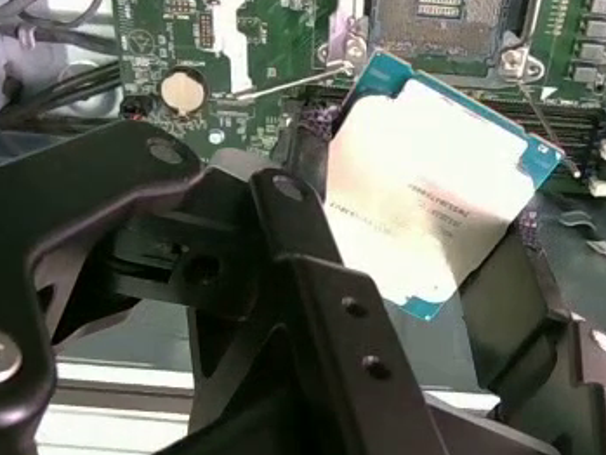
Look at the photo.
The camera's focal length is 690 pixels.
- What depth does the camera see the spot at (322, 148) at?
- approximately 13.6 centimetres
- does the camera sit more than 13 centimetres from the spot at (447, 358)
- yes
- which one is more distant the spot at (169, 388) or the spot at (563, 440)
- the spot at (169, 388)
